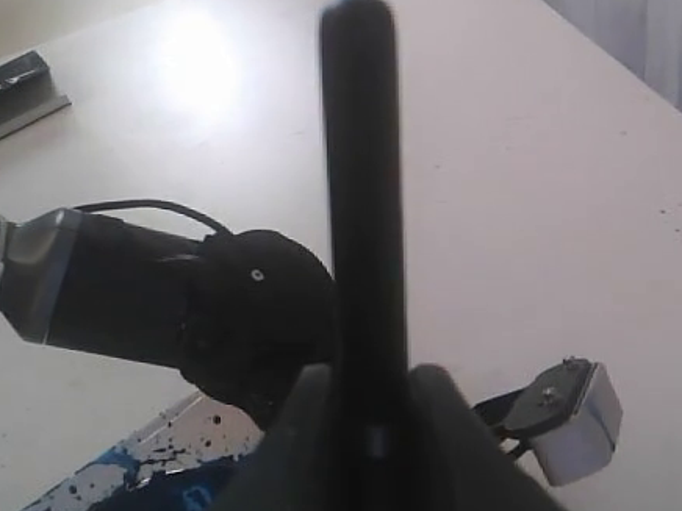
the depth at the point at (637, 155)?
It's about 61.9 cm away.
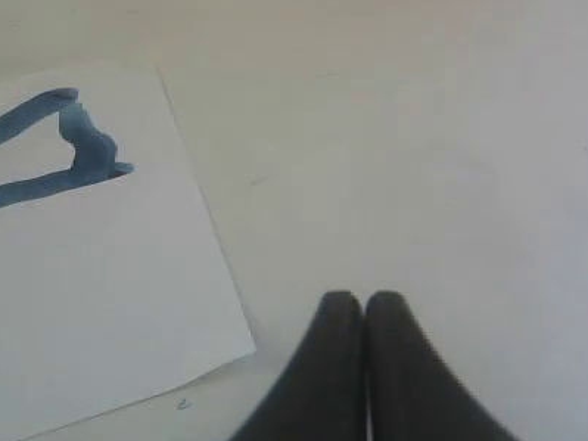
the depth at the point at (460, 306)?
It's about 32.1 cm away.
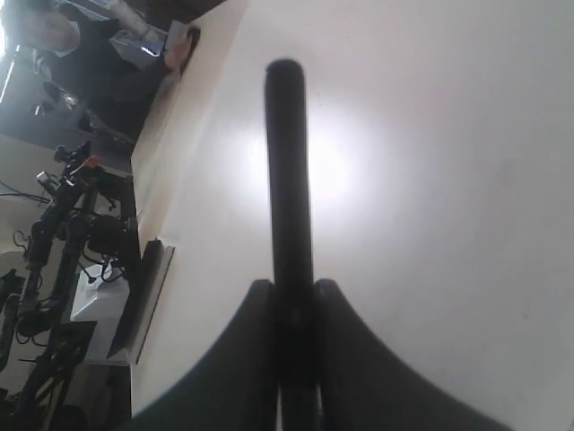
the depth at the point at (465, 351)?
It's about 20.5 cm away.
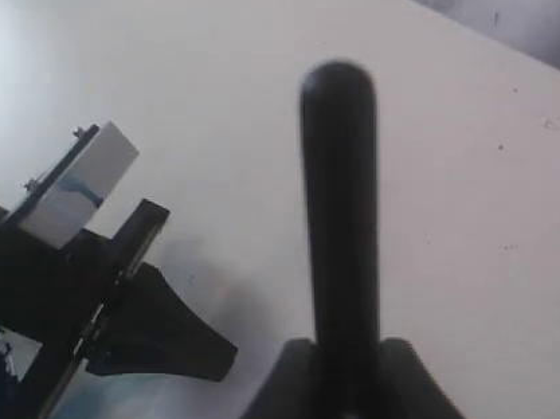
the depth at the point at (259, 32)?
It's about 54.3 cm away.
